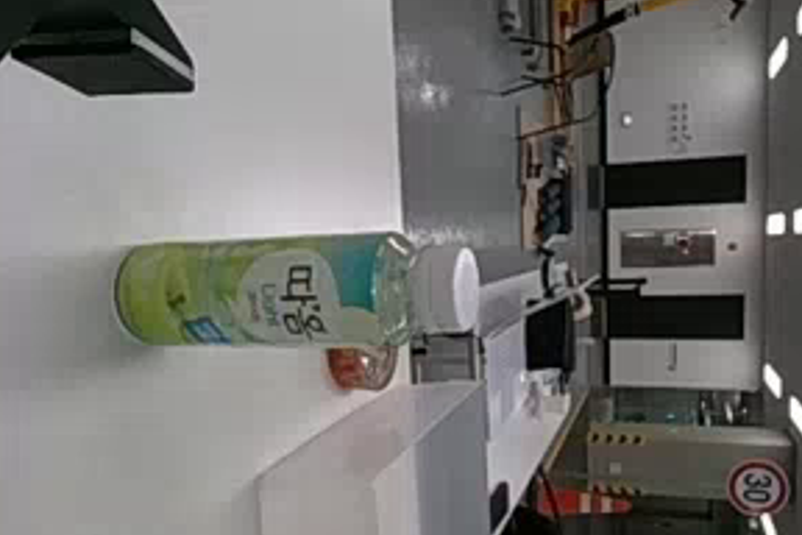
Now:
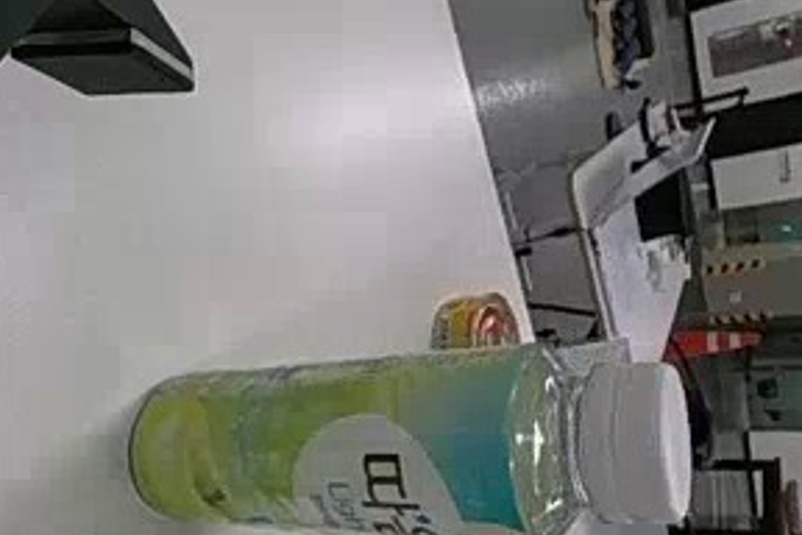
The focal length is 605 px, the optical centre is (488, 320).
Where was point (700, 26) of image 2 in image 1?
[615, 222]
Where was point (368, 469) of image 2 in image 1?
[291, 274]
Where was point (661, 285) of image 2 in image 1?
[537, 412]
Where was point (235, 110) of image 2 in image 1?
[240, 108]
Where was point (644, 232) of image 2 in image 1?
[530, 360]
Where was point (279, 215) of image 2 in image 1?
[248, 184]
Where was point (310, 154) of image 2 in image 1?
[278, 157]
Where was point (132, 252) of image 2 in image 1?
[157, 158]
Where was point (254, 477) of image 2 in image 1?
[211, 285]
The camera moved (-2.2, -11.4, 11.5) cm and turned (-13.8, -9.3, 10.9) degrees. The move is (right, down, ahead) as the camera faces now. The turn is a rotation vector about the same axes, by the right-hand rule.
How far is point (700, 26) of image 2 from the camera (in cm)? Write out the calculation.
In image 1: (615, 222)
Lens distortion: small
Without the rotation = (615, 222) rotated by (13.8, 9.3, -10.9) degrees = (698, 18)
Disparity in y = 18 - 26 = -8 px, too small to triangulate
Depth ≈ 755.0 cm
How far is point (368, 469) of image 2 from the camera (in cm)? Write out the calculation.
In image 1: (291, 274)
Lens distortion: small
Without the rotation = (291, 274) rotated by (13.8, 9.3, -10.9) degrees = (370, 157)
Disparity in y = 157 - 469 = -312 px
Pixels from centre = 157 - 320 = -163 px
Depth = (focal length * move down - pixels from centre * move ahead) / disparity = (605 * (-11.4) - (-163) * 11.5) / (-312) = (-6897 - (-1874.5)) / (-312) = -5022.5 / (-312) = 16.1 cm
